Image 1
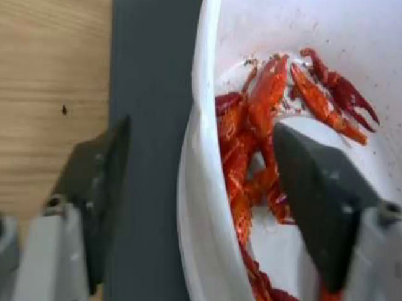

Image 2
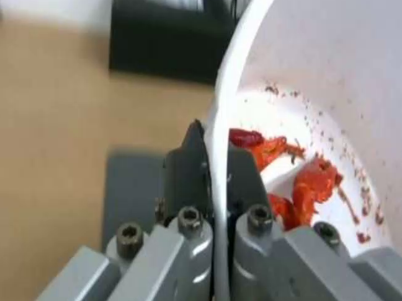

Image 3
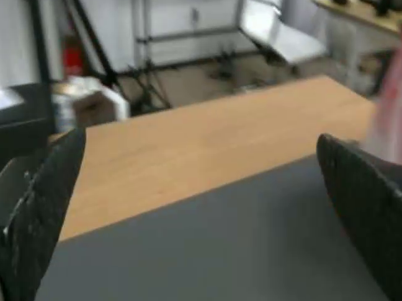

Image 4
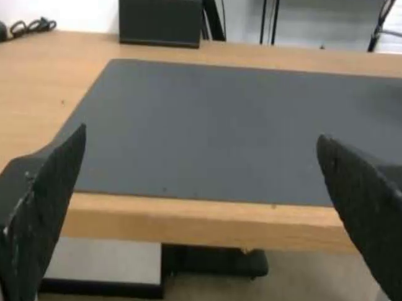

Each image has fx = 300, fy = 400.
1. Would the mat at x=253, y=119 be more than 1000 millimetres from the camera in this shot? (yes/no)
No.
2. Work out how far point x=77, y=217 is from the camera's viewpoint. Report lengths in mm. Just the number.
259
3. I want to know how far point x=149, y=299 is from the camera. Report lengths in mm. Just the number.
1209
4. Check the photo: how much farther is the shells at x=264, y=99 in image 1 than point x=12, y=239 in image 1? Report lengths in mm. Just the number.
116
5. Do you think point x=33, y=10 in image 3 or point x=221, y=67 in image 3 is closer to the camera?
point x=33, y=10 in image 3
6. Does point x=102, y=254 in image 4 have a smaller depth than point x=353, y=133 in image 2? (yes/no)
No.
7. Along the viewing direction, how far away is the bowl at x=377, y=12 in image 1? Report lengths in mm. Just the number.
200
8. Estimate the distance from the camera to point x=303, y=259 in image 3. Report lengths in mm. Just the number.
447
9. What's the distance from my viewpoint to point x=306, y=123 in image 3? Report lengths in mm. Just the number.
733
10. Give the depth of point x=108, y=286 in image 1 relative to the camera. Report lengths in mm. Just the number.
152
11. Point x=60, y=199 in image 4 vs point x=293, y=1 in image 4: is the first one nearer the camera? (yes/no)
Yes.
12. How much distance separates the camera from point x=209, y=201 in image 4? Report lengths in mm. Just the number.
275
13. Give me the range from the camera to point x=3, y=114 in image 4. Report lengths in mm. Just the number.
373
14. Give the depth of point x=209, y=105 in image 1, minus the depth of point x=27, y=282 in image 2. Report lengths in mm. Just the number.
-200
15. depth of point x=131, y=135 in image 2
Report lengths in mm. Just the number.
462
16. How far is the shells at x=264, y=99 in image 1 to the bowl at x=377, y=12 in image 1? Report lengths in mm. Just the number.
85
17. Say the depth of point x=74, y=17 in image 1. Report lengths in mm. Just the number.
191
